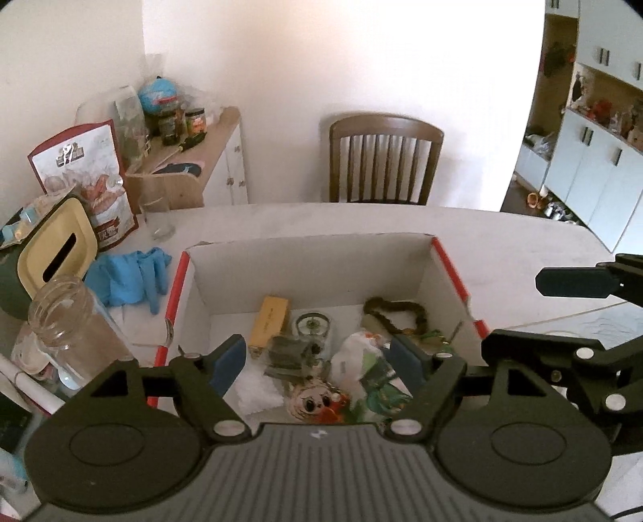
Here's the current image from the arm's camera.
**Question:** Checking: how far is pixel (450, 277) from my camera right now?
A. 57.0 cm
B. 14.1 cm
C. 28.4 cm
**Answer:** C.

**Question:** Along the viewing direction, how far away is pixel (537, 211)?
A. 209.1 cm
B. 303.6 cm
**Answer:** A.

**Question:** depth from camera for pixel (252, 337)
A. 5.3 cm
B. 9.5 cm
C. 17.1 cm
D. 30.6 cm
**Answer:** D.

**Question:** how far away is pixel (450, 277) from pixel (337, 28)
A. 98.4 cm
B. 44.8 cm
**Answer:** A.

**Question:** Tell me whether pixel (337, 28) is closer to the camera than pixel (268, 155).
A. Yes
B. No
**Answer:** A.

